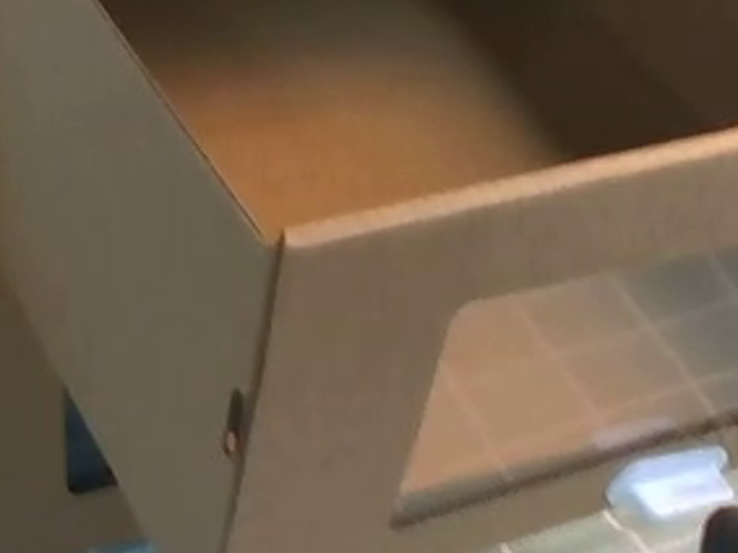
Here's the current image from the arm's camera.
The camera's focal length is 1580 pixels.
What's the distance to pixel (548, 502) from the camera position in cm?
44.7 centimeters or so.
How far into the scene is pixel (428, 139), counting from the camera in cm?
I'd say 55.6 centimeters.
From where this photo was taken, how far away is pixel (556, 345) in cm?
The depth is 42.4 centimeters.
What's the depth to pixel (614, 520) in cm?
The depth is 60.9 centimeters.
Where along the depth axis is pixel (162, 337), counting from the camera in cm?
I'd estimate 36.2 centimeters.
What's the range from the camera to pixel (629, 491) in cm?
That's 46.5 centimeters.
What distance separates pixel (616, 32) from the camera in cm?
Close to 61.2 centimeters.
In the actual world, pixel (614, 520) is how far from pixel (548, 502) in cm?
roughly 17.0 centimeters
